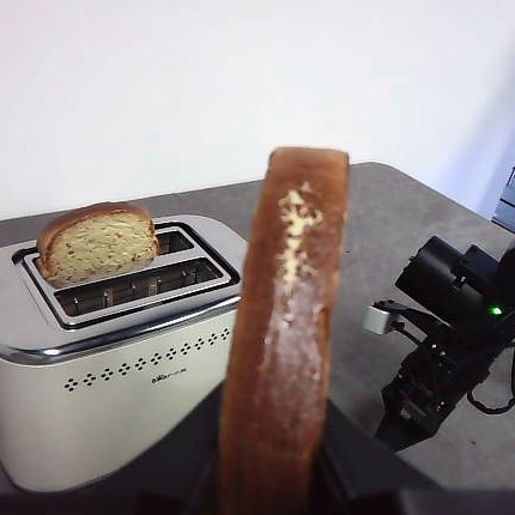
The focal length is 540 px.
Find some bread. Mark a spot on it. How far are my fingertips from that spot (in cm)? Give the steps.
Where the fingertips would meet: pixel (264, 387), depth ≈ 13.3 cm
Bread: pixel (276, 383), depth ≈ 8.5 cm
Ahead = object depth - fingertip depth = 8.5 - 13.3 = -4.8 cm
Right of the fingertips ≈ 0.2 cm
Down from the fingertips ≈ -1.0 cm
Straight-line distance = √(ahead² + right² + down²) = √((-4.8)² + 0.2² + (-1.0)²) = 4.9 cm
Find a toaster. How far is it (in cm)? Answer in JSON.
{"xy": [92, 367], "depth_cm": 40.3}
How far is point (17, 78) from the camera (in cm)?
74.6
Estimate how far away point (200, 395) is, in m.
0.497
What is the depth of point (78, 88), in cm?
80.1
